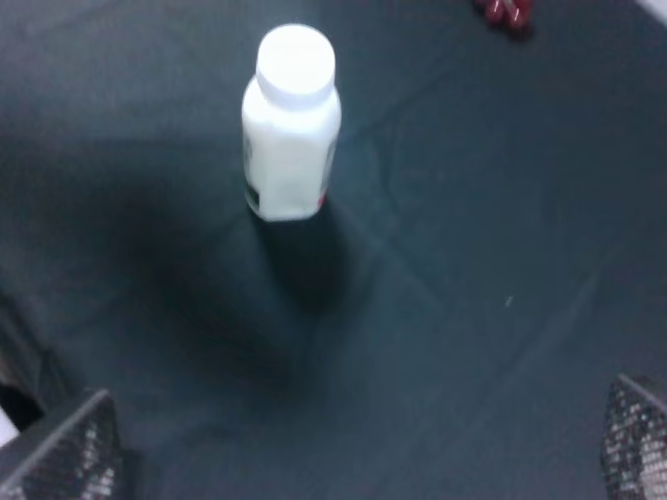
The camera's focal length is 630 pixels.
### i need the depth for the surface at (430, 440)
Depth: 40.8 centimetres.

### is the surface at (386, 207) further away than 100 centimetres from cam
Nope

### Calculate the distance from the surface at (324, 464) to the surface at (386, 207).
~18.7 centimetres

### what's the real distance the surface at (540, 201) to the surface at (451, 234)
It comes to 8.0 centimetres.

